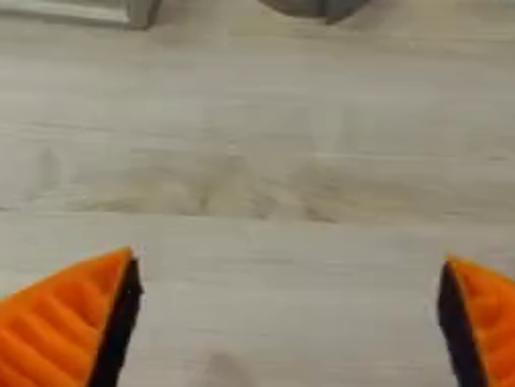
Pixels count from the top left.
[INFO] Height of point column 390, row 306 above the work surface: 0 millimetres
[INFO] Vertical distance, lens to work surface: 444 millimetres
